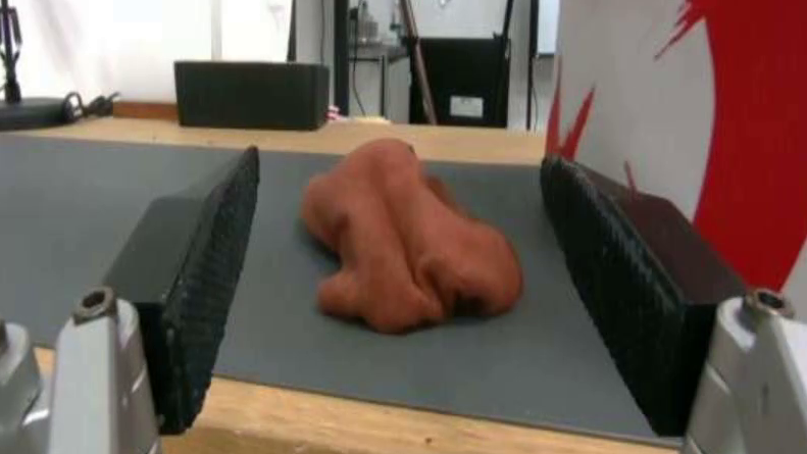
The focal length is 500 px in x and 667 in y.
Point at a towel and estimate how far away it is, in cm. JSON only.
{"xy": [403, 239], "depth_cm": 27.4}
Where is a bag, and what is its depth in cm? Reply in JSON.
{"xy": [736, 49], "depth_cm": 21.4}
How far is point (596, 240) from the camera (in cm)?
10.9
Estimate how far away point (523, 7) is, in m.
2.59
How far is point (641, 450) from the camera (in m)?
0.18
